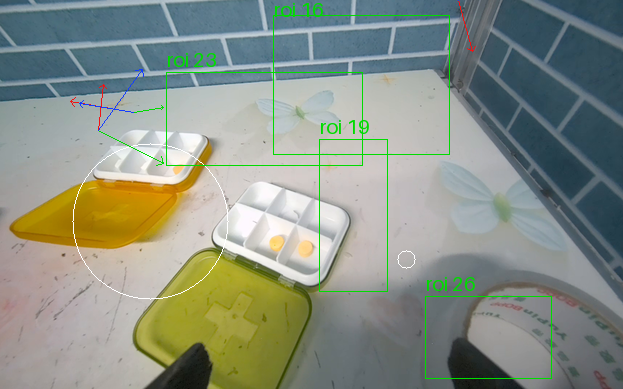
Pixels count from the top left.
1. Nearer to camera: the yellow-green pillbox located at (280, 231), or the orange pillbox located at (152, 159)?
the yellow-green pillbox
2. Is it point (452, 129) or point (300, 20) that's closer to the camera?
point (452, 129)
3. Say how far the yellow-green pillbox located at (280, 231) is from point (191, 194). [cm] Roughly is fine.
around 11 cm
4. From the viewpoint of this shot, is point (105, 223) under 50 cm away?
yes
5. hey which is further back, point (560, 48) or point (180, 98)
point (180, 98)
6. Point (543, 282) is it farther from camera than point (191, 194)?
no
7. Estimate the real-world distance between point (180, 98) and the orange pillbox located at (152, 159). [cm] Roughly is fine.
around 16 cm
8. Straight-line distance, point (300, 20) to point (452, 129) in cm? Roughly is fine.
around 25 cm
